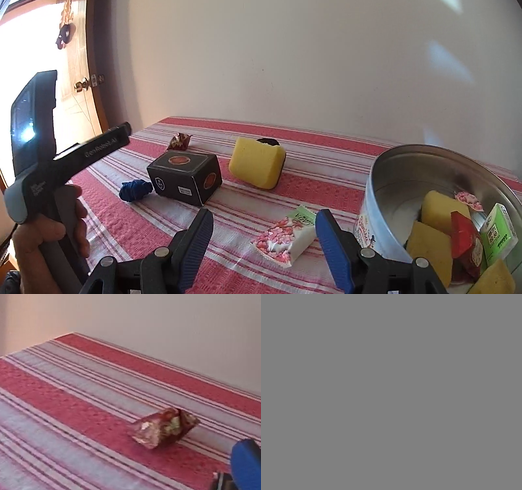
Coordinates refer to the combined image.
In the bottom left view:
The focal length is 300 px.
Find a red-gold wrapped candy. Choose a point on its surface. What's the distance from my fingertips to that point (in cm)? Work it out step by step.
Where the fingertips would meet: pixel (108, 440), depth ≈ 13.1 cm
Red-gold wrapped candy: pixel (164, 428), depth ≈ 26.5 cm
Forward = object depth - fingertip depth = 26.5 - 13.1 = 13.4 cm
Right of the fingertips ≈ 5.1 cm
Down from the fingertips ≈ 2.5 cm
Total distance = sqrt(forward^2 + right^2 + down^2) = sqrt(13.4^2 + 5.1^2 + 2.5^2) = 14.6 cm
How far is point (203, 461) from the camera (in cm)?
26.2
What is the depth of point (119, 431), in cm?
29.3
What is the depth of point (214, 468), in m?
0.253
